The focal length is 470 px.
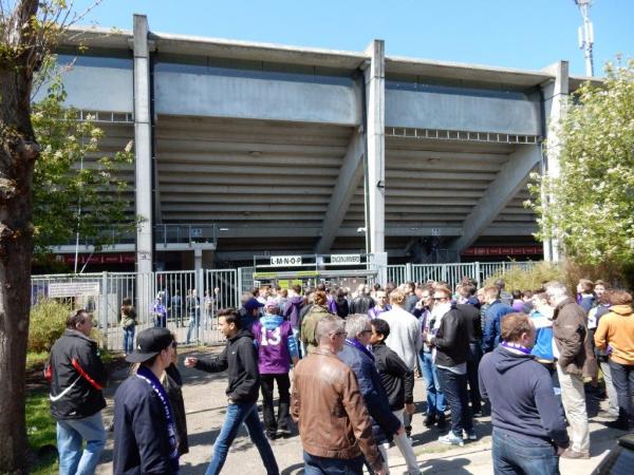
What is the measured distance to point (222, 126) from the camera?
18.8m

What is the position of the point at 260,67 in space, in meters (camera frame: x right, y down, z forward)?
(-2.23, -6.73, 18.47)

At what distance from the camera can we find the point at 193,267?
2175 cm

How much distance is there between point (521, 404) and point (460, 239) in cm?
2416

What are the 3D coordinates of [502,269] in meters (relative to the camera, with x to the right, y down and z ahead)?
(5.67, 0.98, 14.31)

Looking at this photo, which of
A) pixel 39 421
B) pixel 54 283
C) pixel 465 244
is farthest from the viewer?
pixel 465 244

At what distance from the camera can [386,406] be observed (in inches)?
131

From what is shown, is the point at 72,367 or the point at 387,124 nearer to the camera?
the point at 72,367

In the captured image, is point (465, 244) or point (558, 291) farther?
point (465, 244)

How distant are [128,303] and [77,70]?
10220mm

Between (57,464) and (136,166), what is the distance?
13.7 metres

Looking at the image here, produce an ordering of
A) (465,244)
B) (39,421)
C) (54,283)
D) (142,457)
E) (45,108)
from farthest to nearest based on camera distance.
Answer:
(465,244) → (54,283) → (45,108) → (39,421) → (142,457)

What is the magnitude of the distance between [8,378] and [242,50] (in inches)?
604

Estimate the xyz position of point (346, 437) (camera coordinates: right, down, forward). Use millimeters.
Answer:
(178, 1225, 2865)

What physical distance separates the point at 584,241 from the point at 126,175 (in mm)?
16197

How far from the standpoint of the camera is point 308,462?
3027 mm

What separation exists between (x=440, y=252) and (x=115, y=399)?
24.5 meters

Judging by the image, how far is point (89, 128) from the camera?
10945mm

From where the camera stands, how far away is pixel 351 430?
2879 mm

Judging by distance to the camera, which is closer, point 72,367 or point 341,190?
point 72,367

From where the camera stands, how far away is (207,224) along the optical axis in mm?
22281

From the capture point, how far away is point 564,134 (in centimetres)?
1321

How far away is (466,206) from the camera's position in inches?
989
